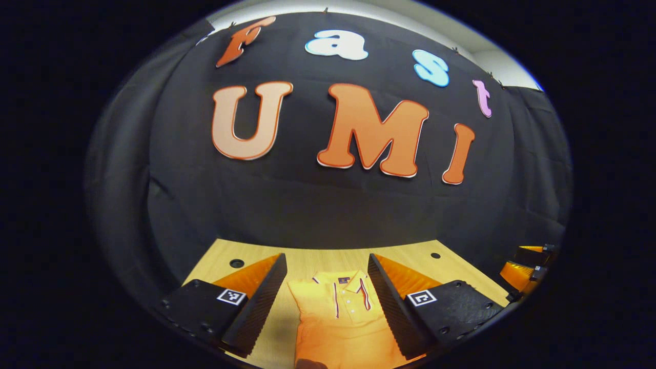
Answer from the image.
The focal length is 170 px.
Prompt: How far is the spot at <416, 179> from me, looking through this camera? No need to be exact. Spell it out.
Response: fifty-nine centimetres

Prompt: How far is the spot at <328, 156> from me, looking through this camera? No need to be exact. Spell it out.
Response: fifty-three centimetres

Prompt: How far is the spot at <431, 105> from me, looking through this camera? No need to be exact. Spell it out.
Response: forty-eight centimetres

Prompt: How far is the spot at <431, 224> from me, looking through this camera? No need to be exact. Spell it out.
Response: sixty-nine centimetres

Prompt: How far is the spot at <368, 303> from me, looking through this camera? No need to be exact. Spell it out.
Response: thirty-six centimetres

